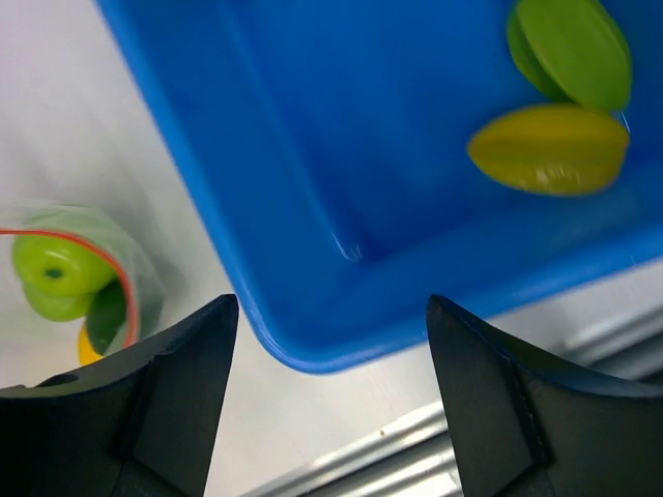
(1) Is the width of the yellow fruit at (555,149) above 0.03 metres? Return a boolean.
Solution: true
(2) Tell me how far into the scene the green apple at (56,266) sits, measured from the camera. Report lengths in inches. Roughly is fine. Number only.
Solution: 12
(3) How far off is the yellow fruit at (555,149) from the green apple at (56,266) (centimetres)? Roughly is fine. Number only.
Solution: 37
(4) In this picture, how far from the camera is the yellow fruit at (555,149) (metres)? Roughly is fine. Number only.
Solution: 0.26
